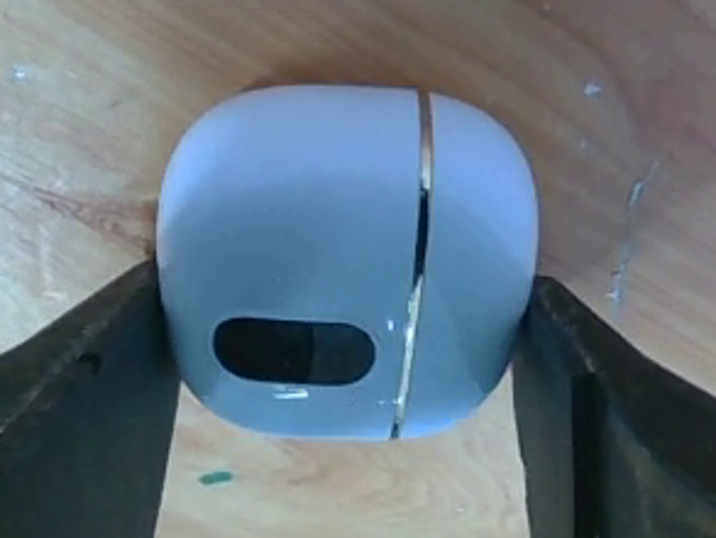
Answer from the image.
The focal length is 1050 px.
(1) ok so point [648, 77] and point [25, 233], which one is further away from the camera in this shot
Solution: Point [25, 233], by depth.
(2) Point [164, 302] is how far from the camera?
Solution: The depth is 127 mm.
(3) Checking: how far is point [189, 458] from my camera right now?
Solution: I'd say 188 mm.
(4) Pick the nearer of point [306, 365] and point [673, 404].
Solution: Point [673, 404], it seems.
